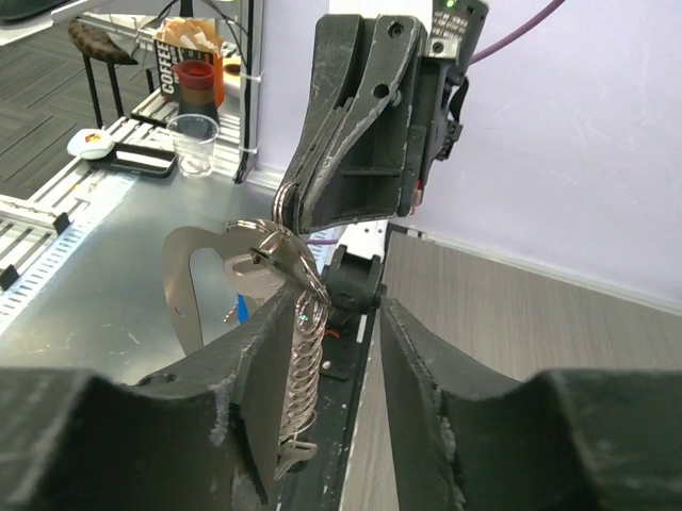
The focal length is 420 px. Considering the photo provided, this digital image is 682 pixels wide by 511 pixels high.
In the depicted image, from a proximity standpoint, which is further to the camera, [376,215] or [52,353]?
[52,353]

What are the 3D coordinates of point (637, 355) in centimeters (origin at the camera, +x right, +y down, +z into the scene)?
(51.6, 17.5, 72.2)

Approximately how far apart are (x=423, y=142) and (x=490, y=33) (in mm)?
465

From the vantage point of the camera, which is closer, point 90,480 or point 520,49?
point 90,480

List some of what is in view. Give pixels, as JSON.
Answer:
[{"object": "keyring", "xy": [179, 291]}]

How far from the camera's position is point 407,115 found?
20.6cm

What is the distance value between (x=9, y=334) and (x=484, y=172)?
2.523 feet

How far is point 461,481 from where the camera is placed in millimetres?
59

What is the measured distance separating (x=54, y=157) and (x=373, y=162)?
2128 mm

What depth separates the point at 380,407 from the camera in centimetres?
57.1

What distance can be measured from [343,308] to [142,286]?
0.310 metres

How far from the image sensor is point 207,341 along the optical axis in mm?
580

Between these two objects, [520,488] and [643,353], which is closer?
[520,488]

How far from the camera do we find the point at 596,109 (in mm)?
642

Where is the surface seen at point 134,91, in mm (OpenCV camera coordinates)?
(-1102, -871, 2194)

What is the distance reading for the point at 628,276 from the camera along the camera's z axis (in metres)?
0.860

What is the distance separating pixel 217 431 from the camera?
61 mm

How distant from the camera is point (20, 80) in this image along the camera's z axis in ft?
7.045
